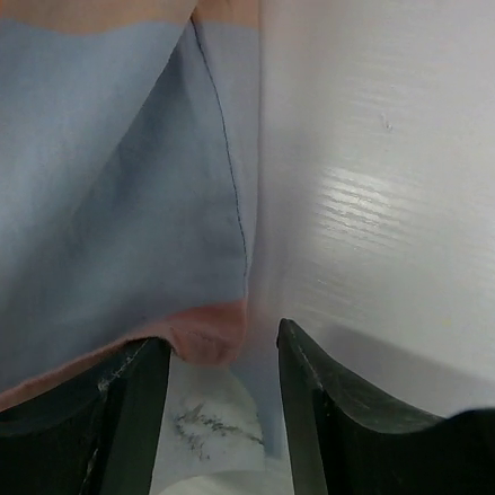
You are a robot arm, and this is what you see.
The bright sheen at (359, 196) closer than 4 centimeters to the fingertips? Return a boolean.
false

